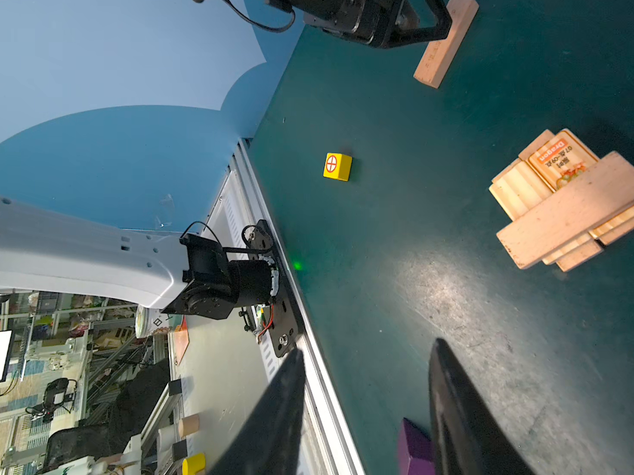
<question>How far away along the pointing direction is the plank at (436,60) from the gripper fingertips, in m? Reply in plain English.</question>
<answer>Approx. 0.237 m.</answer>
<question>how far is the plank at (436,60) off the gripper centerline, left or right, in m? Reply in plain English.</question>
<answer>0.081 m right or so.</answer>
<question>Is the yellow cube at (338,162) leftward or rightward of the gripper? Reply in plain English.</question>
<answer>Left, judging by the image.</answer>
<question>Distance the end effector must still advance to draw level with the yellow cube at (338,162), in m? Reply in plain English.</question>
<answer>0.271 m or so.</answer>
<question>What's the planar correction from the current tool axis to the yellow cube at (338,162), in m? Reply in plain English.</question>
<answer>The gripper should go 0.015 m left and 0.037 m down.</answer>
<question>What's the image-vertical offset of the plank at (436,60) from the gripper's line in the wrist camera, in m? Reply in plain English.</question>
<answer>Jog 0.071 m up.</answer>
